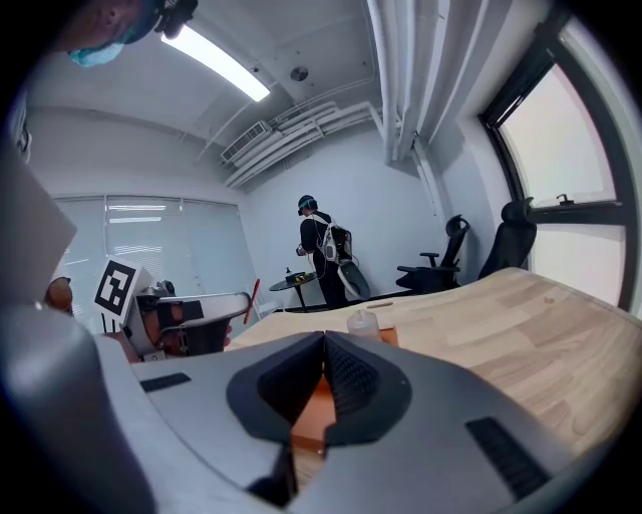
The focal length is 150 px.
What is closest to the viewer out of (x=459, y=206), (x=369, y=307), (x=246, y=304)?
(x=246, y=304)

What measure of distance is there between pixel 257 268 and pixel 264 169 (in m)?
1.761

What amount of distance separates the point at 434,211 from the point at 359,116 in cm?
159.5

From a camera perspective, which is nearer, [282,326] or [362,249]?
[282,326]

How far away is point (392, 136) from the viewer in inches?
48.58

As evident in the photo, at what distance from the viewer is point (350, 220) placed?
210.7 centimetres

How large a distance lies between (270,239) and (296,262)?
632 millimetres

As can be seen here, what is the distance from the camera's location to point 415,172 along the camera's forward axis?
1734 mm

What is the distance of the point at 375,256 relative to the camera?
6.707ft

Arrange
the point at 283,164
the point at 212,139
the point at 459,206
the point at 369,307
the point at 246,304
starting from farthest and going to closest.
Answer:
the point at 283,164 → the point at 212,139 → the point at 459,206 → the point at 369,307 → the point at 246,304

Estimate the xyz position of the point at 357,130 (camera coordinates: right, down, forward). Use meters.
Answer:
(0.525, -1.947, 1.911)

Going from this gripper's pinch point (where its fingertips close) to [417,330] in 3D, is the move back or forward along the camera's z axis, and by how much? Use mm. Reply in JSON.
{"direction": "forward", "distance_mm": 280}

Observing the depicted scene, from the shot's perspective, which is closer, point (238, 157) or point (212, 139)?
point (212, 139)

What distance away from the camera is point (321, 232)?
1.512m

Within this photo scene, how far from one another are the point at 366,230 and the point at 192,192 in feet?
8.860

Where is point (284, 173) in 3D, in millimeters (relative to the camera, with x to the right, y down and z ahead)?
(-674, -1440, 2389)

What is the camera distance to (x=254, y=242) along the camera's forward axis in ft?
8.684

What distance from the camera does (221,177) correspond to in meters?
2.287

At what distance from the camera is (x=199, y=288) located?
1705 millimetres

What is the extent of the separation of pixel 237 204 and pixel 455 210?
10.948ft

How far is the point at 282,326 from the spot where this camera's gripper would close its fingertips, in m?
0.694

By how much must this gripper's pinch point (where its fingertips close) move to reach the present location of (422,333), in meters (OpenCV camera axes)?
(0.293, 0.170, 0.258)

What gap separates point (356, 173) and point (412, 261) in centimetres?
147.0

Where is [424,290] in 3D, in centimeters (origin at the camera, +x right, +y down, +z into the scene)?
(92.8, 31.3, 122.5)

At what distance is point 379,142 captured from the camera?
1.835 metres

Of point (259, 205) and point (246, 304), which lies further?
point (259, 205)

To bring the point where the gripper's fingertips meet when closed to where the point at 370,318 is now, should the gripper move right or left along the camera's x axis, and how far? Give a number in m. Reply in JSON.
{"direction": "right", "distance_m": 0.106}
